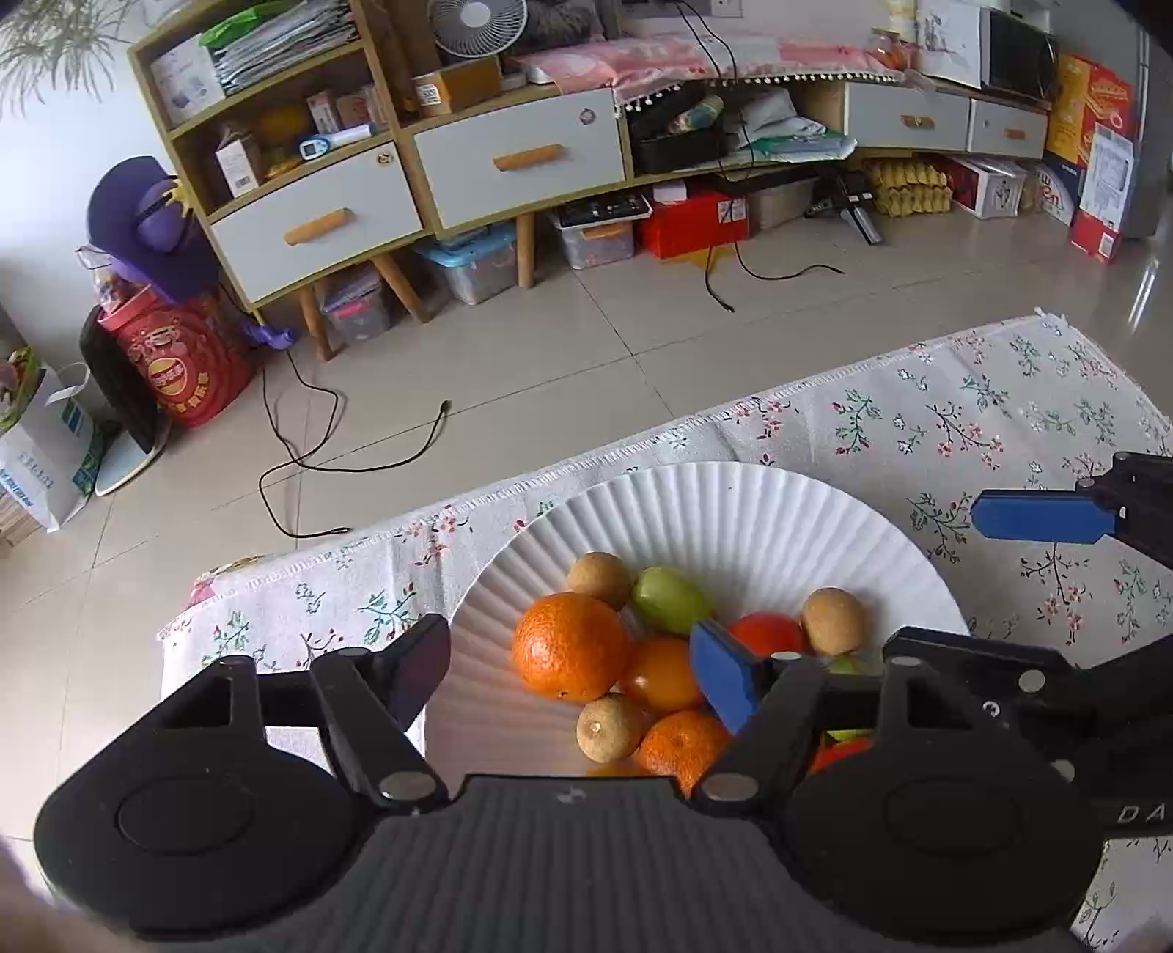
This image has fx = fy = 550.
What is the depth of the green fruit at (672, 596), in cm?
20.3
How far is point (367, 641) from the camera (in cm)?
25.6
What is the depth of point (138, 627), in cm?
71.3
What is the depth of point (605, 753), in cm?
18.0
